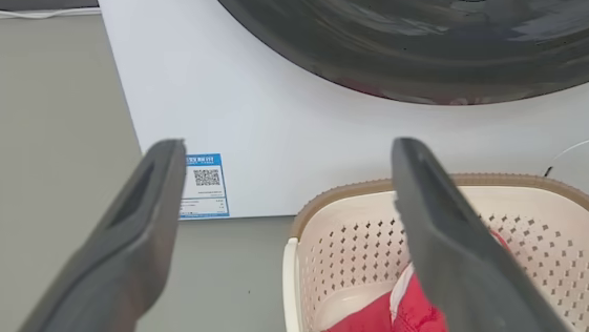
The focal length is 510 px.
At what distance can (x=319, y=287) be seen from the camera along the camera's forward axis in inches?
21.56

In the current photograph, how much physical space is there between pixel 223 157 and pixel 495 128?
0.289 metres

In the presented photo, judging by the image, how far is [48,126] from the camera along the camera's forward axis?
31.77 inches

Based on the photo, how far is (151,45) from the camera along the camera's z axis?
0.456m

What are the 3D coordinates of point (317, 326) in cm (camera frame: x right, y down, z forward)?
(2.3, 16.2, 54.6)

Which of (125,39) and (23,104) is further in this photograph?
(23,104)

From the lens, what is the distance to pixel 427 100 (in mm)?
463

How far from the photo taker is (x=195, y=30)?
44.6 cm

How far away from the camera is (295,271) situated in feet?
1.521

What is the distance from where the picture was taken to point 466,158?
56.8 cm

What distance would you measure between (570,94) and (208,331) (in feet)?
1.483

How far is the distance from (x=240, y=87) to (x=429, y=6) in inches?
7.41

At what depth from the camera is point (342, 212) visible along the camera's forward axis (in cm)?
52.9

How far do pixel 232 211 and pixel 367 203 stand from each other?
0.180 meters

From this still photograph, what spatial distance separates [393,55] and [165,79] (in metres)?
0.213

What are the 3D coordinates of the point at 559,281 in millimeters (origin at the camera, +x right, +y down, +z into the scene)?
(272, 118, 541)

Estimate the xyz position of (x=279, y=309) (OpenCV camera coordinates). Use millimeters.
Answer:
(-17, 159, 597)

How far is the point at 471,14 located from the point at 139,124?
335 mm

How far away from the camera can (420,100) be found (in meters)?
0.463

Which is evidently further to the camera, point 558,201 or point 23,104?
point 23,104
